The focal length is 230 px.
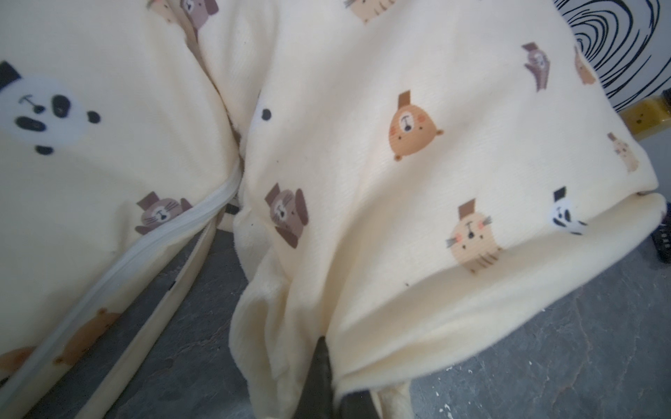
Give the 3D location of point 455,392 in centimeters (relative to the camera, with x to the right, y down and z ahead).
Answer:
(9.8, 13.8, 18.8)

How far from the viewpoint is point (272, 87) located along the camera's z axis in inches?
4.56

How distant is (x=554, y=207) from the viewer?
0.103m

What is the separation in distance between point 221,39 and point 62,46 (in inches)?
2.70

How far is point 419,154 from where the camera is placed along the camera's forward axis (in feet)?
0.332

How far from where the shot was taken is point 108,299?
0.119 metres

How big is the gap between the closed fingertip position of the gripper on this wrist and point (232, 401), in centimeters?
9.4

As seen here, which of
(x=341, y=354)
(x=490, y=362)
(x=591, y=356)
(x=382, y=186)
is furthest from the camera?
(x=591, y=356)

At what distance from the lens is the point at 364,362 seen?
7.3cm

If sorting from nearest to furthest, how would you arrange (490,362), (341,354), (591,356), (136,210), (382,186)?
(341,354) → (382,186) → (136,210) → (490,362) → (591,356)

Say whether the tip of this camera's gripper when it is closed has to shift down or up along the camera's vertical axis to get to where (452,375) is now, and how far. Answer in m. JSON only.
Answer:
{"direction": "down", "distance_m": 0.077}

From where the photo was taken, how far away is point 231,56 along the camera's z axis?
0.135 m

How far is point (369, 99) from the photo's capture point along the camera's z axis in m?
0.102

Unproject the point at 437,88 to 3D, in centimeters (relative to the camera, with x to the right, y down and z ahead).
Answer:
(4.6, -5.0, 10.4)

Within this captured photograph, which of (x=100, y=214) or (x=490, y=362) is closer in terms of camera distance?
(x=100, y=214)

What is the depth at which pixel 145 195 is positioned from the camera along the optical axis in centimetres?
12.4

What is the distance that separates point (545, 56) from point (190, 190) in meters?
0.199

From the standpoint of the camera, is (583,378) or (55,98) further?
(583,378)

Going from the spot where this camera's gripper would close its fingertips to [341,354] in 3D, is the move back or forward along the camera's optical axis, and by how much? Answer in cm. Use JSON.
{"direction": "back", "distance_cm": 1.9}

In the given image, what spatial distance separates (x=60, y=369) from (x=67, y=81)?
0.129m

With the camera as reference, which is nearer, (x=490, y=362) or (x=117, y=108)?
(x=117, y=108)

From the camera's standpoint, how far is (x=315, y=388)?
6.6 cm

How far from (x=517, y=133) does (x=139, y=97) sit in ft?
0.610

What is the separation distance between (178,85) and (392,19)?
0.120 metres

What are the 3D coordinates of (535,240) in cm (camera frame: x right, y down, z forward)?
(8.5, 1.2, 9.9)

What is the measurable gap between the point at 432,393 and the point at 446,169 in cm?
17.3

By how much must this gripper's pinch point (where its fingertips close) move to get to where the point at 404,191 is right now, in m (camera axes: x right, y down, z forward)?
(0.029, -0.058, 0.002)
